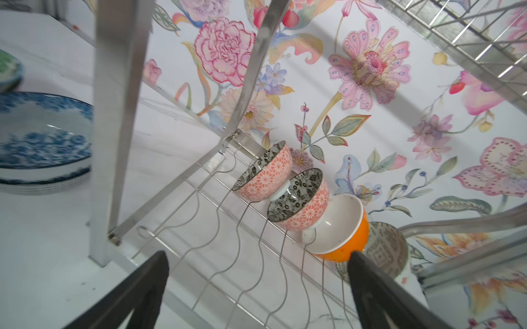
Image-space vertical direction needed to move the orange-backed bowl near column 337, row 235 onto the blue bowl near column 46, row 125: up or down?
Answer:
Up
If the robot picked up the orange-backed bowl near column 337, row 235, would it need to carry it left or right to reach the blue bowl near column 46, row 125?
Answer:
Left
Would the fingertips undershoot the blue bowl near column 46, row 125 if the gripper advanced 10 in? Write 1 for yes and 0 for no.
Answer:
0
